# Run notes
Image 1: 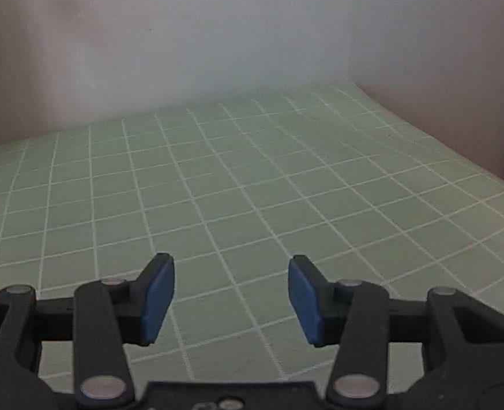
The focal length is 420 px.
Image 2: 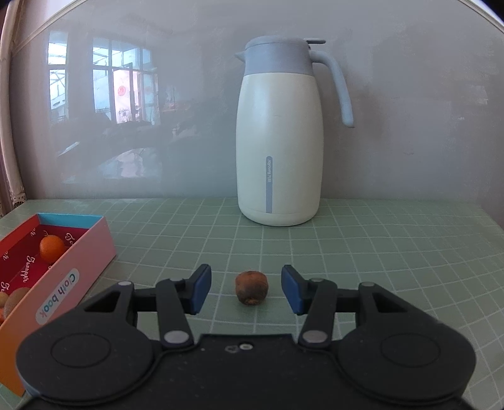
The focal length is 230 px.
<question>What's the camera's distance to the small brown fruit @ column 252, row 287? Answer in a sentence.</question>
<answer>The camera is separated from the small brown fruit @ column 252, row 287 by 197 mm.</answer>
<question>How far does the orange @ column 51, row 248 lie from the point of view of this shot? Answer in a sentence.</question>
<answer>The camera depth at the orange @ column 51, row 248 is 233 mm.</answer>
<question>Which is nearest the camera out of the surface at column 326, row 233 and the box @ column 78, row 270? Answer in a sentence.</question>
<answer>Of the surface at column 326, row 233 and the box @ column 78, row 270, the shallower in depth is the box @ column 78, row 270.</answer>
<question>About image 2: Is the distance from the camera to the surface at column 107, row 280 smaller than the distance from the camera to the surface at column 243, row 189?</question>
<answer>Yes</answer>
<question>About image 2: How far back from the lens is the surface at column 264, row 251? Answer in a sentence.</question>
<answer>Along the camera's viewing axis, the surface at column 264, row 251 is 280 mm out.</answer>
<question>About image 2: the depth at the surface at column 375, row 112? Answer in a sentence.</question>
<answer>Along the camera's viewing axis, the surface at column 375, row 112 is 354 mm out.</answer>
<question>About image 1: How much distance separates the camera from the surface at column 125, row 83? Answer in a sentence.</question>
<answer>The surface at column 125, row 83 is at a depth of 466 mm.</answer>
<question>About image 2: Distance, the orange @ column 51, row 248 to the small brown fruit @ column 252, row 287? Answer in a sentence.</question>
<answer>The actual distance between the orange @ column 51, row 248 and the small brown fruit @ column 252, row 287 is close to 272 mm.</answer>
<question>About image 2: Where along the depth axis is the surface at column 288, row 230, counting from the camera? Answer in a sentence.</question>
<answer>In camera coordinates, the surface at column 288, row 230 has a depth of 321 mm.</answer>
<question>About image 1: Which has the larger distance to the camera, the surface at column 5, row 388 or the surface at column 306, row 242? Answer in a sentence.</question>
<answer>Between the surface at column 5, row 388 and the surface at column 306, row 242, the more distant from the lens is the surface at column 306, row 242.</answer>
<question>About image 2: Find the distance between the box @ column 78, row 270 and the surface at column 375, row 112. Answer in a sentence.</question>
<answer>distance from the box @ column 78, row 270 to the surface at column 375, row 112 is roughly 506 mm</answer>
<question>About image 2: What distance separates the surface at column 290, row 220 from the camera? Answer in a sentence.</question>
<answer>Seen from the camera, the surface at column 290, row 220 lies at a depth of 320 mm.</answer>
